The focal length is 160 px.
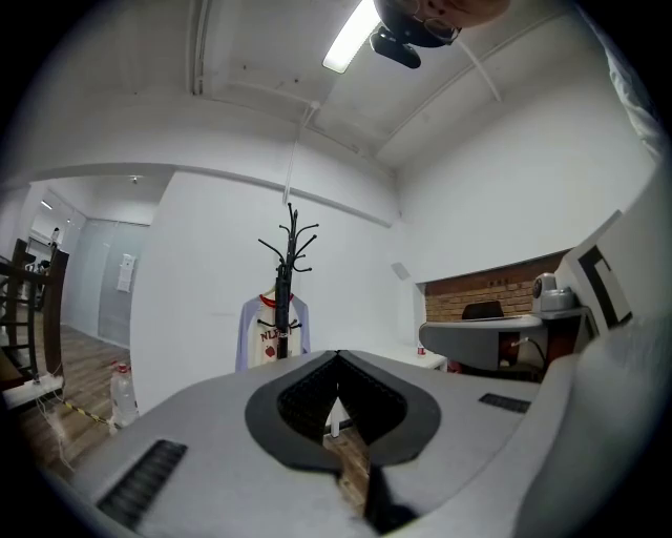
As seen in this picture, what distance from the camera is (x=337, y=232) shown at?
1591mm

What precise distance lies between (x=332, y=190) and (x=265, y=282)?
3.867 feet

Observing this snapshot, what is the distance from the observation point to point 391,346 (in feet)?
4.935

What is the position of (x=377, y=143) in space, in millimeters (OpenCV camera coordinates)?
(610, -1879, 1978)

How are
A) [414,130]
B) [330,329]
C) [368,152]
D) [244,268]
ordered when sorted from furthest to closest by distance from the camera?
[368,152] > [414,130] > [330,329] > [244,268]

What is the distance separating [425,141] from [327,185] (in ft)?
5.318

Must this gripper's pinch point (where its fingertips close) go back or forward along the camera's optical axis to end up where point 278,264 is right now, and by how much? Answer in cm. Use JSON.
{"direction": "forward", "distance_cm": 112.6}

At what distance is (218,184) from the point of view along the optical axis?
3.694 feet

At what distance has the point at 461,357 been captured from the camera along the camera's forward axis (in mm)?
90

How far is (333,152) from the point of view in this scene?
1.792 m

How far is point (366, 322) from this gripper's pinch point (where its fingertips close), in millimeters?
1492

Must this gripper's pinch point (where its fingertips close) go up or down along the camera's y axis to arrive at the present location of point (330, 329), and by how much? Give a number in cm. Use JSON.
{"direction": "down", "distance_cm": 47.0}

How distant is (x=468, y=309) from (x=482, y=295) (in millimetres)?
201

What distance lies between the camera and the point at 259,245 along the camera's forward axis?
3.934 feet

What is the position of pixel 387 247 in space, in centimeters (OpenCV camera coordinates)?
(63.3, -26.0, 189.7)

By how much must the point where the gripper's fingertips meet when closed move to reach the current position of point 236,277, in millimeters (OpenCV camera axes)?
(-750, 17, 952)

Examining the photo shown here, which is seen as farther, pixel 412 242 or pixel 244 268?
pixel 412 242

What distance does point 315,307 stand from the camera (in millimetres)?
1295

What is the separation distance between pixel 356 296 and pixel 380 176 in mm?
1825

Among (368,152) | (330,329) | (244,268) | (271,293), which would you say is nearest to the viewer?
(271,293)

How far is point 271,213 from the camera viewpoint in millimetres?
1306

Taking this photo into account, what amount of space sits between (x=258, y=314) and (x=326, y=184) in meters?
1.456

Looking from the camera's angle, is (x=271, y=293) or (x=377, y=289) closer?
(x=271, y=293)

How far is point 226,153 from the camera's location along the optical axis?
45.53 inches

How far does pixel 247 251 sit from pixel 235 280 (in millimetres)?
238

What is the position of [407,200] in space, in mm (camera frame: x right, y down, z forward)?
(989, -952, 1999)

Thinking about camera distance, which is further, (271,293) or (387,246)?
(387,246)
